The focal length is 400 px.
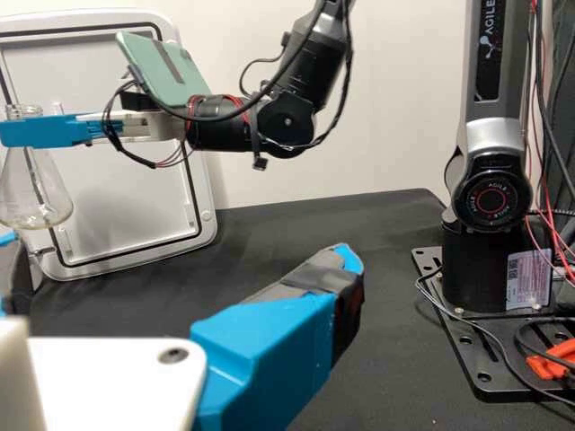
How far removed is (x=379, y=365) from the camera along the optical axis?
1.175ft

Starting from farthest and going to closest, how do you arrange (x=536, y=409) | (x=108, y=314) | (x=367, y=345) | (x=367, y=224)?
(x=367, y=224) → (x=108, y=314) → (x=367, y=345) → (x=536, y=409)

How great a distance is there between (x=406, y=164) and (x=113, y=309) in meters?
0.603

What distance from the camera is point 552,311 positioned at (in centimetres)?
37.6

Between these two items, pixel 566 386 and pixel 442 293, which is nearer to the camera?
pixel 566 386

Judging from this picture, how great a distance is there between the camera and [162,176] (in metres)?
0.638

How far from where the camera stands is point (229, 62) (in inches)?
29.90

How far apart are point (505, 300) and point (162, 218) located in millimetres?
494

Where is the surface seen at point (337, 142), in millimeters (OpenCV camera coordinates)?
(105, -151, 809)

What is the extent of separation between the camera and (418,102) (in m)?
0.787

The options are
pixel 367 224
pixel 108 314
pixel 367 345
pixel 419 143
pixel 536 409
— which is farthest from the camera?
pixel 419 143

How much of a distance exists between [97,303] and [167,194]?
0.194 meters

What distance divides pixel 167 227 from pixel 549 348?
20.83 inches

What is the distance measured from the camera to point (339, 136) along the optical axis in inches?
31.72

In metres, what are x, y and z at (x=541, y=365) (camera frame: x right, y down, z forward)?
(0.199, 0.115, 0.317)

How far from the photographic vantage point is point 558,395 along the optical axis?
0.297m

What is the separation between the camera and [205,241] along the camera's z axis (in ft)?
2.214

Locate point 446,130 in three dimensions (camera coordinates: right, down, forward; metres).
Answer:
(0.319, -0.171, 0.804)

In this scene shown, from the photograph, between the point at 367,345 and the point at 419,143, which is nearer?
the point at 367,345

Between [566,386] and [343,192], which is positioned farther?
[343,192]

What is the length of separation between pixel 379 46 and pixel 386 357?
0.595m

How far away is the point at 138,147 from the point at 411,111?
51.3cm

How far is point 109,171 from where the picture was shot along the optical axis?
0.609m
